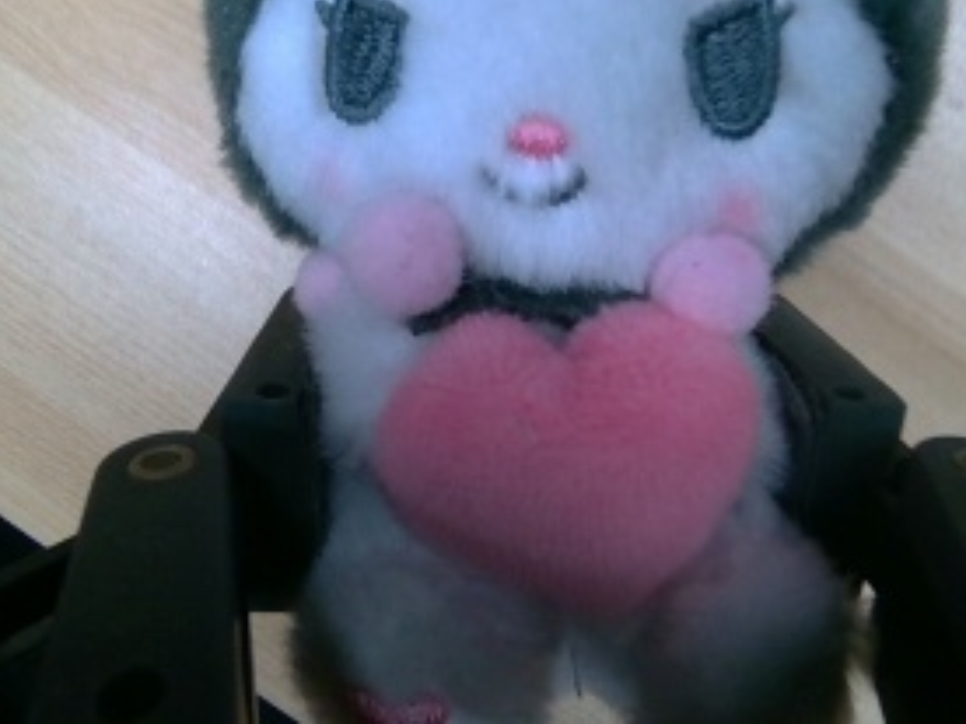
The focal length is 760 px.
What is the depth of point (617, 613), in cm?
7.1
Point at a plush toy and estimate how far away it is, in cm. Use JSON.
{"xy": [575, 85], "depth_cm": 7.0}
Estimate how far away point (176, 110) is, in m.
0.157
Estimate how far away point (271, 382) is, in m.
0.078
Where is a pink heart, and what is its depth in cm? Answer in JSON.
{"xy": [561, 456], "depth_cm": 7.0}
